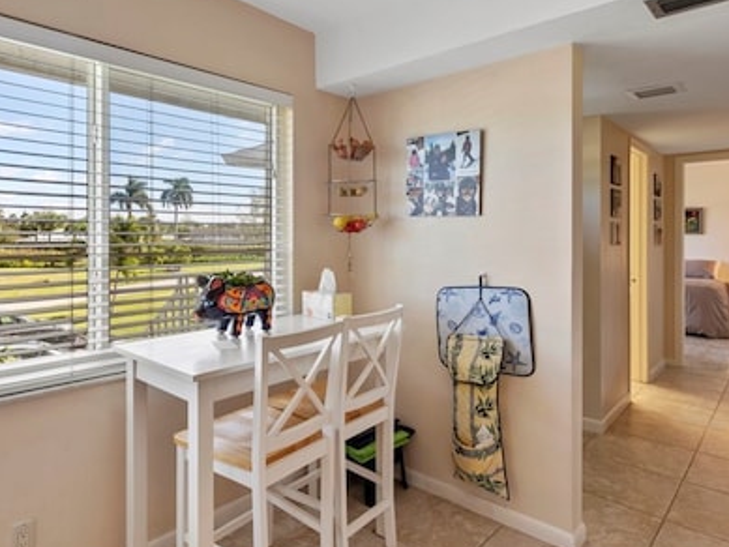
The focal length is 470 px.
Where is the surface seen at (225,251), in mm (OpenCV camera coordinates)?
(-725, -115, 2359)

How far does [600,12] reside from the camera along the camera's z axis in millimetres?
1850

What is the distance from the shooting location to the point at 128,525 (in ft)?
5.86

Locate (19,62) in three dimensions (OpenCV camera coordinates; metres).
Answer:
(-1.29, -0.79, 1.60)

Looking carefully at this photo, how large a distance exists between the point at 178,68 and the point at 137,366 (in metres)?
1.30

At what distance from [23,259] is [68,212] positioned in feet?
0.79

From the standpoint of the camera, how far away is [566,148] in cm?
216

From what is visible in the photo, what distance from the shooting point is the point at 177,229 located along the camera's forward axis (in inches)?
83.5

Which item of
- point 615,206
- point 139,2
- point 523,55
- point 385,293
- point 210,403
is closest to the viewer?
point 210,403

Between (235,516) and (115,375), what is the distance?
99cm

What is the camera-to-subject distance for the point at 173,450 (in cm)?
206

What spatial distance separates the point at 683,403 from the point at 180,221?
419 cm

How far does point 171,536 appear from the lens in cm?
208

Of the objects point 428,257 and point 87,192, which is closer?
point 87,192

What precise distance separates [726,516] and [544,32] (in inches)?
97.4

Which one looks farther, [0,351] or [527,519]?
[527,519]

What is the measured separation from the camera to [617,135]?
3.83 m

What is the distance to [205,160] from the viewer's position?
2225 mm

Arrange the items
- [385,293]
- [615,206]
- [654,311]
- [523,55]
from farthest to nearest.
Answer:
1. [654,311]
2. [615,206]
3. [385,293]
4. [523,55]

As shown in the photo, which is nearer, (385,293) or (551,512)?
(551,512)

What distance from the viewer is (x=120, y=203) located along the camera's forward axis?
1.90 meters

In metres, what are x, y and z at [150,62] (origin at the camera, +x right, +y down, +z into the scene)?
(-0.93, -0.91, 1.90)

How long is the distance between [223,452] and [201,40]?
179 centimetres
